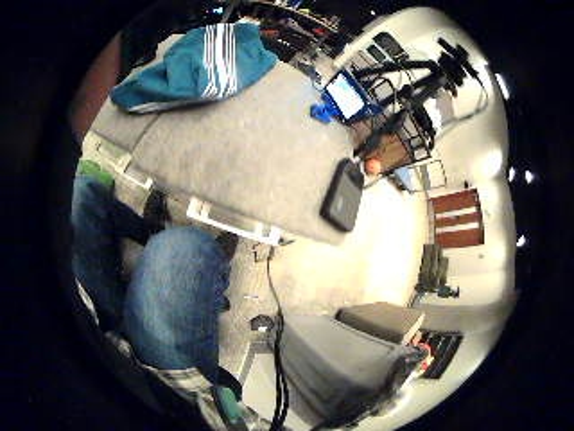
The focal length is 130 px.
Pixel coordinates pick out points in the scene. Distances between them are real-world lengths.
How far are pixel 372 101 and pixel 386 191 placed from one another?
177.9cm

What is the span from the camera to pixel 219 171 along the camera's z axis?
0.164 metres

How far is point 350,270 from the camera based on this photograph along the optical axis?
1.017 meters

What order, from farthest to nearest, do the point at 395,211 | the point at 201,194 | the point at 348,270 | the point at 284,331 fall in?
the point at 395,211
the point at 348,270
the point at 284,331
the point at 201,194

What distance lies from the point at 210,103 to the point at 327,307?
1215mm

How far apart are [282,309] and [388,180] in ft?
6.923

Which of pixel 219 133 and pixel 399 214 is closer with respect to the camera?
pixel 219 133

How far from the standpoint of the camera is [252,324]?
585 mm

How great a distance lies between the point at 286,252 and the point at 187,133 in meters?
0.747

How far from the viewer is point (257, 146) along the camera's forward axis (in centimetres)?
19.7

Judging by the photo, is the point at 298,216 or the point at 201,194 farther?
the point at 298,216

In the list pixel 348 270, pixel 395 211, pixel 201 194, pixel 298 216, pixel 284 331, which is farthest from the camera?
pixel 395 211

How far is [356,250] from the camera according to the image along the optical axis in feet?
3.557

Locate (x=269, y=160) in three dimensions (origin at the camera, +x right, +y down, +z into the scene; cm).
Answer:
(-3.3, -7.3, 20.3)

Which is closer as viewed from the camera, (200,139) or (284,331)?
(200,139)

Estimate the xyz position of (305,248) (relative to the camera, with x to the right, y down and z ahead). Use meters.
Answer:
(0.093, 0.264, 0.846)

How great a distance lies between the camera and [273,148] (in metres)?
0.211

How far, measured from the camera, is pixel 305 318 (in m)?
0.665

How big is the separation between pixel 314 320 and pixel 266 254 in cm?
51.9

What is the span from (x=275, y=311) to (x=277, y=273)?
235 millimetres

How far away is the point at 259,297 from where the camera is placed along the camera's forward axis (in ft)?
2.161

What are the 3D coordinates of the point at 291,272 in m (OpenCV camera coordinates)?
(0.001, 0.391, 0.774)

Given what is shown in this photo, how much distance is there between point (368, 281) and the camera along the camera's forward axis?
1.135m
